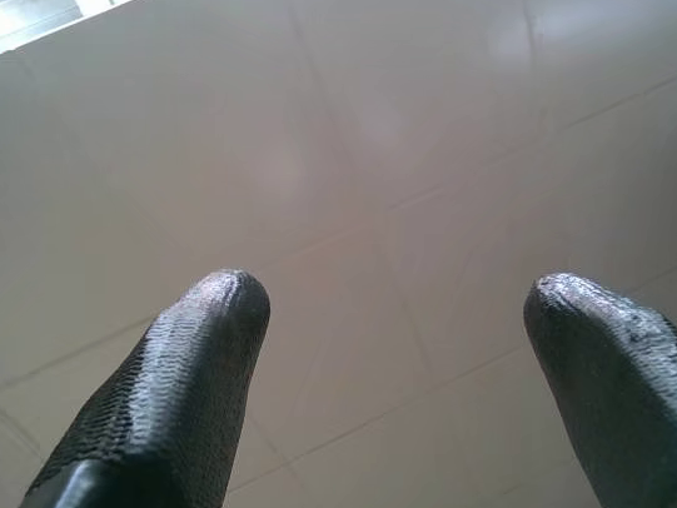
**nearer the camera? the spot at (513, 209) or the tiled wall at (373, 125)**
The tiled wall at (373, 125).

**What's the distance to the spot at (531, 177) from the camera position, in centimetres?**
Close to 50 centimetres.

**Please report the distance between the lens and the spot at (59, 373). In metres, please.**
Around 0.48 metres.

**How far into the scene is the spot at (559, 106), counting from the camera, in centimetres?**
47 centimetres or so.

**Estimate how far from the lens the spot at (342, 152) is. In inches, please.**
The spot at (342, 152) sits about 17 inches away.

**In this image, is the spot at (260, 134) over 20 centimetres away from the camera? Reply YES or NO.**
YES

